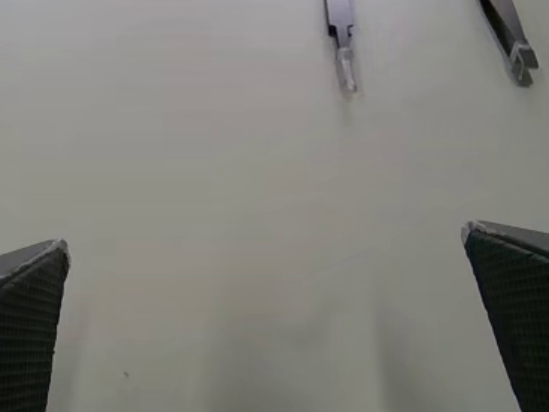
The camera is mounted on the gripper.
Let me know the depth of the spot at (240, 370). 5.7 in.
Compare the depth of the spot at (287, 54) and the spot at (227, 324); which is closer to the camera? The spot at (227, 324).
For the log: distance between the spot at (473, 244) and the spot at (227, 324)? 2.8 in.
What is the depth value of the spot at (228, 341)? 5.9 in.
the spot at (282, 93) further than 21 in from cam No.
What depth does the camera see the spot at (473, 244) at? 4.1 in.
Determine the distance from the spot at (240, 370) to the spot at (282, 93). 4.6 in.
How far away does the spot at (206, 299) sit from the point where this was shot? 6.2 in.
